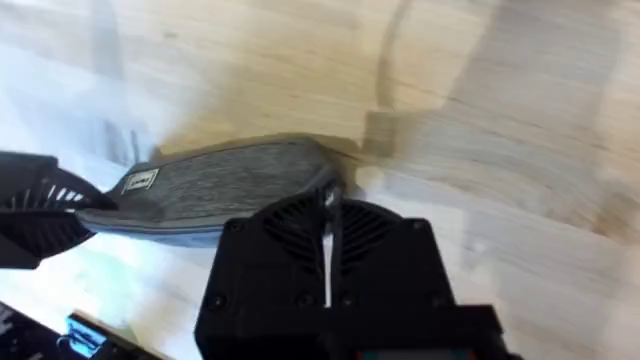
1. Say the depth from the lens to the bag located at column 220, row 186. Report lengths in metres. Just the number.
0.27
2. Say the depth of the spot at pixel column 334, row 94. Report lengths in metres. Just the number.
0.28
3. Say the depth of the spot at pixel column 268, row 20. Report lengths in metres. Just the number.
0.28
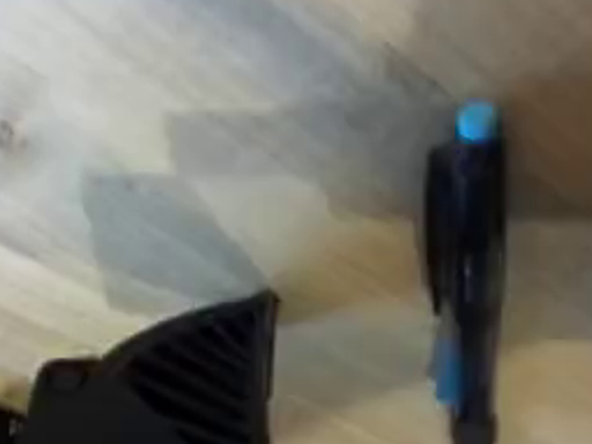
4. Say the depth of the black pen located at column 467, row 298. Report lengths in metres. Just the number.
0.18
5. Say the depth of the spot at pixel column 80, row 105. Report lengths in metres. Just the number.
0.16
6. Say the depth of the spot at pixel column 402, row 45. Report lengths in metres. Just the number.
0.16
